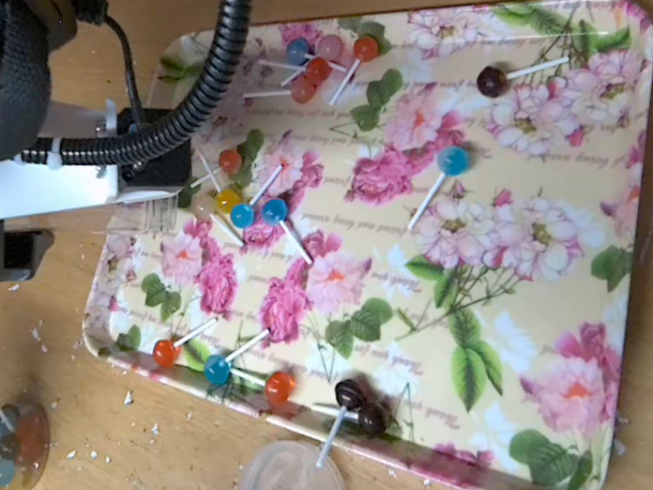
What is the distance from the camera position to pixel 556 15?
1.028ft

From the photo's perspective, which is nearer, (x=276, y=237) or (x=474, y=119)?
(x=474, y=119)

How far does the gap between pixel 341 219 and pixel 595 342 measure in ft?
0.416

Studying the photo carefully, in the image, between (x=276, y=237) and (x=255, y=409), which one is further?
(x=276, y=237)

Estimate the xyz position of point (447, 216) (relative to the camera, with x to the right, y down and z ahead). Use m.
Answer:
(0.056, -0.014, 0.318)

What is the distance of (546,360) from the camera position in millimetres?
286

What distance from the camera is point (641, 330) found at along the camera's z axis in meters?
0.276

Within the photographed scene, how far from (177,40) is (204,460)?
0.258m

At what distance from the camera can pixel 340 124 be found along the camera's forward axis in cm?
35.8

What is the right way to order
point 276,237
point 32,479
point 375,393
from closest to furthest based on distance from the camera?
point 375,393
point 276,237
point 32,479

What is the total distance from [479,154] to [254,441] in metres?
0.177

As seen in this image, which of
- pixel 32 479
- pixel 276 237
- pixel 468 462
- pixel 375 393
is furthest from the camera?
pixel 32 479

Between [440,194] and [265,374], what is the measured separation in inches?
4.92

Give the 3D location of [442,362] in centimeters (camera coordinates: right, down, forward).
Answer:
(4.9, 4.8, 30.3)

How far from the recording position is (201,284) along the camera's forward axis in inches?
14.66

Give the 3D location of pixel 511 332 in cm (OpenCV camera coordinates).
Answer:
(7.7, 3.4, 29.3)

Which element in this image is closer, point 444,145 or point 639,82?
point 639,82

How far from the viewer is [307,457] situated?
1.039 feet

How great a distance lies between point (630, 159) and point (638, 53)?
0.151ft

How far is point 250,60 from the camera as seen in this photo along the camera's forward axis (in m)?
0.401

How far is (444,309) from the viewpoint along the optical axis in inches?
12.15

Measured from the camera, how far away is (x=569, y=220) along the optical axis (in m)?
0.295

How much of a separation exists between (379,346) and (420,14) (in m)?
0.164
